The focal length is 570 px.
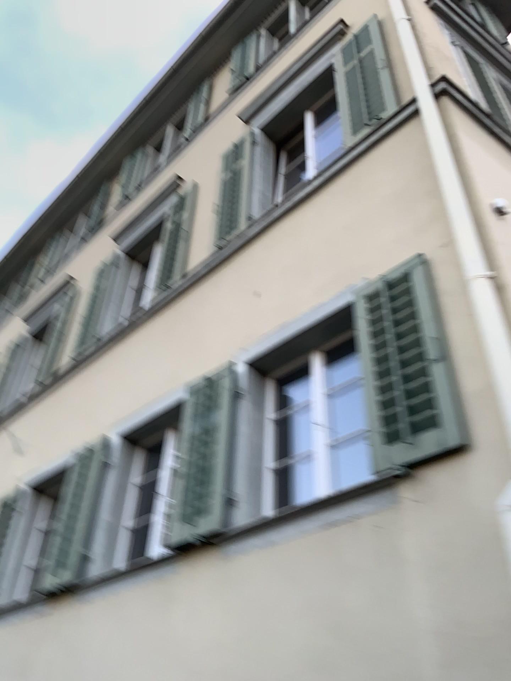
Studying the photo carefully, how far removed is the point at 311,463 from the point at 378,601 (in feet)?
3.58

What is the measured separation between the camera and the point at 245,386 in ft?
12.6

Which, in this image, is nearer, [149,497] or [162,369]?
[149,497]

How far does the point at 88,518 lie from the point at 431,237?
333 cm

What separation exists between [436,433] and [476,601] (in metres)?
0.68

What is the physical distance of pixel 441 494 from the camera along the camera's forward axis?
2.38 metres

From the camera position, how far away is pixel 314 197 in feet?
14.8

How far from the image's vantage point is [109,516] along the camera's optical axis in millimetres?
4461

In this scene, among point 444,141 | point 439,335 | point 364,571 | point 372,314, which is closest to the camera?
point 364,571

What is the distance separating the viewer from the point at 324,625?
251cm

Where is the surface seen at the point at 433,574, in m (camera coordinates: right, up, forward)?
(0.71, -0.95, 2.24)

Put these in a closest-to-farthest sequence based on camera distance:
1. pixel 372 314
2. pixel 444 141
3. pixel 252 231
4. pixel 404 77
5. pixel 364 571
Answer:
1. pixel 364 571
2. pixel 372 314
3. pixel 444 141
4. pixel 404 77
5. pixel 252 231

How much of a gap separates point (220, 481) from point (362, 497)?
1057 millimetres

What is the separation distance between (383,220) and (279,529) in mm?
2004

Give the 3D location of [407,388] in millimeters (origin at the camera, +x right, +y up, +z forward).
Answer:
(733, -263, 2725)

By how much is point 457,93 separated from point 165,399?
127 inches

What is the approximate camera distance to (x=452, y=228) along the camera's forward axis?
116 inches

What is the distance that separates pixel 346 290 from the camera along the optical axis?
11.8 ft

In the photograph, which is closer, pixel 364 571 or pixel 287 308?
pixel 364 571

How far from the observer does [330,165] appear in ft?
14.9

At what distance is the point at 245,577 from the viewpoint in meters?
3.02

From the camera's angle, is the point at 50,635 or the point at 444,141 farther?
the point at 50,635

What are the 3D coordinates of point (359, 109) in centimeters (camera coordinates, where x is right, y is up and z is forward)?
(87, 185, 469)
